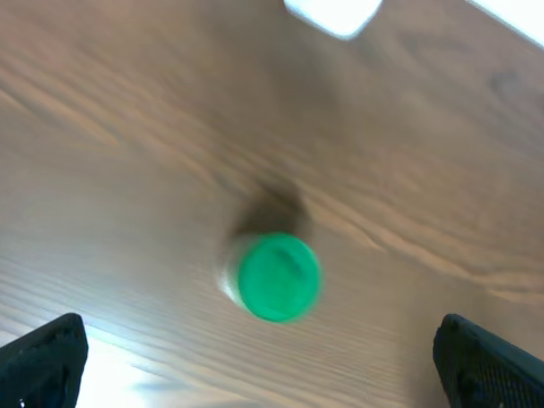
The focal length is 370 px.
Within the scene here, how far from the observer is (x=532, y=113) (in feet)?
1.616

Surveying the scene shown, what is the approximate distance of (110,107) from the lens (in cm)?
32.7

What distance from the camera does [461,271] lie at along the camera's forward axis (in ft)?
1.429

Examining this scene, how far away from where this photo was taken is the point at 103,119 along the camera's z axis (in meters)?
0.324

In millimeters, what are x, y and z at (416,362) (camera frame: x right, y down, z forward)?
(159, 174, 407)

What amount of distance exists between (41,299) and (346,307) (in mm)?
284

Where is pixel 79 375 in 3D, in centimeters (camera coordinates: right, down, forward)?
(-4.9, 4.4, 9.2)

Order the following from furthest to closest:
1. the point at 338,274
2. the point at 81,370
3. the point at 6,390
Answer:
the point at 338,274, the point at 81,370, the point at 6,390

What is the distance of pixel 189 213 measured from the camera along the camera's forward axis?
1.122 ft

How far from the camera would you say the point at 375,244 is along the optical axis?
15.80 inches

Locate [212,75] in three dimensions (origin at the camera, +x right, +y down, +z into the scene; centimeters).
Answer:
(-5.9, -12.6, 35.9)

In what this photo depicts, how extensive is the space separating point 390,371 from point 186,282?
0.239 m

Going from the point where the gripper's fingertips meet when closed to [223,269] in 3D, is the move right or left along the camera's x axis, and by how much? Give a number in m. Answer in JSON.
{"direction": "left", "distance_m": 0.042}

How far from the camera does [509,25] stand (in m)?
0.491

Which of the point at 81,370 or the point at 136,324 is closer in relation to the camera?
the point at 81,370

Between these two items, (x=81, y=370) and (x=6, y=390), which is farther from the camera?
(x=81, y=370)

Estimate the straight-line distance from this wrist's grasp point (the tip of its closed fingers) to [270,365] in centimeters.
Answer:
28.8

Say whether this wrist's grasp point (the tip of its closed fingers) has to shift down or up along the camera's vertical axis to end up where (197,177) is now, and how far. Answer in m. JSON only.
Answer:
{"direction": "up", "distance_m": 0.059}

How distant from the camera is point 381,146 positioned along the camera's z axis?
413mm

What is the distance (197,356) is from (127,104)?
23.9 centimetres

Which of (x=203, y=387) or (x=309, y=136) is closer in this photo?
(x=203, y=387)

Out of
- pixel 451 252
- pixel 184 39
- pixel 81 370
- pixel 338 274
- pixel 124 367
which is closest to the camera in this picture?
pixel 81 370

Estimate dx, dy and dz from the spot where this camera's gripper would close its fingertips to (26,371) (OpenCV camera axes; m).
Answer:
(-0.045, -0.001, -0.024)

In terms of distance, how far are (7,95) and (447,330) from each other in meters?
0.361

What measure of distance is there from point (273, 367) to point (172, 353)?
0.324ft

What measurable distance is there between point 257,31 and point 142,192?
0.202 metres

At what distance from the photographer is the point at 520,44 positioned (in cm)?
49.5
